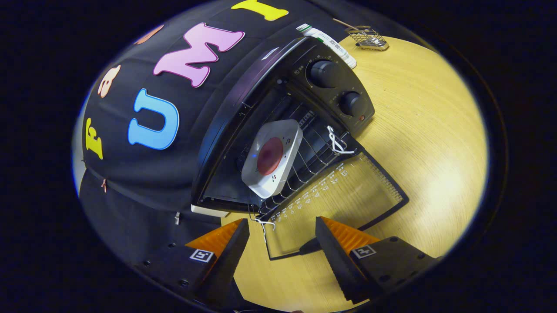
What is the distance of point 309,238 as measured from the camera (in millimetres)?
221

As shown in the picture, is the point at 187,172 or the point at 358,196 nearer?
the point at 358,196

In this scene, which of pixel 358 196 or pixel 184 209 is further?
pixel 184 209

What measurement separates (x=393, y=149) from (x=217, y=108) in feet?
2.10

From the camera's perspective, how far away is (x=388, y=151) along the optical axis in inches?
6.94

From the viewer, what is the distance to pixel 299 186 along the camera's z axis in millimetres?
232

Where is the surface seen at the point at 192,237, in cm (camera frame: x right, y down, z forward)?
(-59.1, 56.4, 66.7)

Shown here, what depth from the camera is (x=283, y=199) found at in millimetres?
255

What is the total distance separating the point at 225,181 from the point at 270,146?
0.12 metres

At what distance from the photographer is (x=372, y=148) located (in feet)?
0.66

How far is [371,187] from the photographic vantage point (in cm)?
17.6

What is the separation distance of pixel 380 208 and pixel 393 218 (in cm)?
2.8

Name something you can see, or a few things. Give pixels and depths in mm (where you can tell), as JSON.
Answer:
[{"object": "lowered door", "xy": [335, 204], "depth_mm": 212}, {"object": "plated food", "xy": [270, 155], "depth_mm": 241}, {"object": "open toaster oven", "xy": [279, 126], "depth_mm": 245}, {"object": "rack", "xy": [304, 162]}]

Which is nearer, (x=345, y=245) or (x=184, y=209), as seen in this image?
(x=345, y=245)

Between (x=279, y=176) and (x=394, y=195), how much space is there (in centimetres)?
17.2

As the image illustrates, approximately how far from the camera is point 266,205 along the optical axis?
0.28 metres

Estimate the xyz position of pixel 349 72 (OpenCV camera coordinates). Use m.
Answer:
(0.073, -0.112, 0.112)

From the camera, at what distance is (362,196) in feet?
0.60
